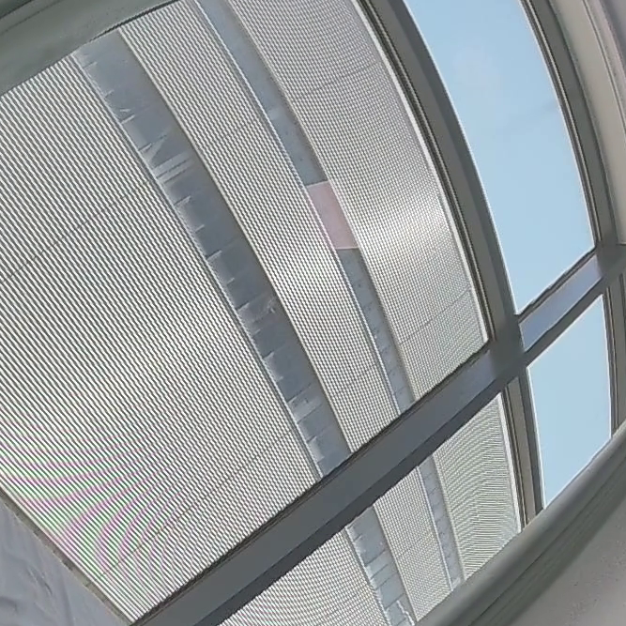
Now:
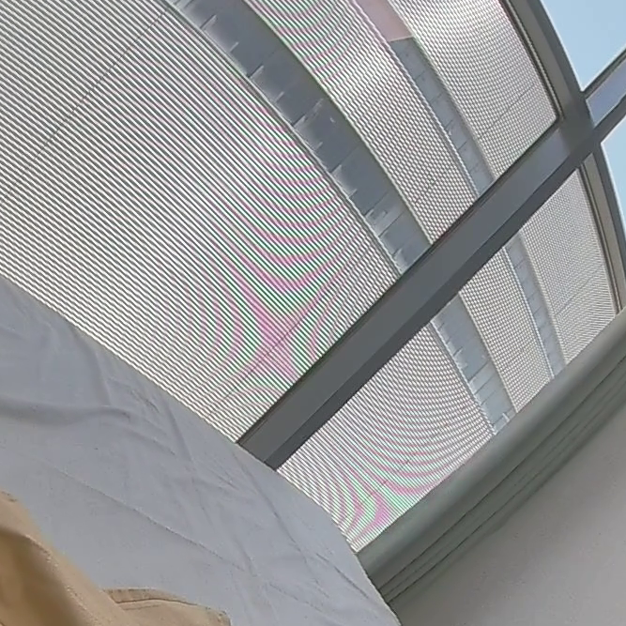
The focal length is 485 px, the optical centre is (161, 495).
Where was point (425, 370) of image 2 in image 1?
[333, 575]
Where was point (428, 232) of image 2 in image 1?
[349, 439]
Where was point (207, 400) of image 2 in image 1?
[114, 573]
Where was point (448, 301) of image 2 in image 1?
[361, 512]
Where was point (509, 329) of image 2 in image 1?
[417, 542]
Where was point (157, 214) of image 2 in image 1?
[93, 381]
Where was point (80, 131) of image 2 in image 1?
[35, 280]
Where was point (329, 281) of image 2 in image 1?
[252, 476]
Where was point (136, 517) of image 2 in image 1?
out of view
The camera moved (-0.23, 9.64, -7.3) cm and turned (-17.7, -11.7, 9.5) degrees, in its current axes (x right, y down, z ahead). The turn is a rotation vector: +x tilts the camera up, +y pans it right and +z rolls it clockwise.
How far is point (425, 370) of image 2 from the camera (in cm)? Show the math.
In image 1: (333, 575)
Lens distortion: too large to triangulate
Estimated depth ~ 147.0 cm
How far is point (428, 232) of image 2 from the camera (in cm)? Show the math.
In image 1: (349, 439)
Lens distortion: too large to triangulate
Estimated depth ~ 127.2 cm
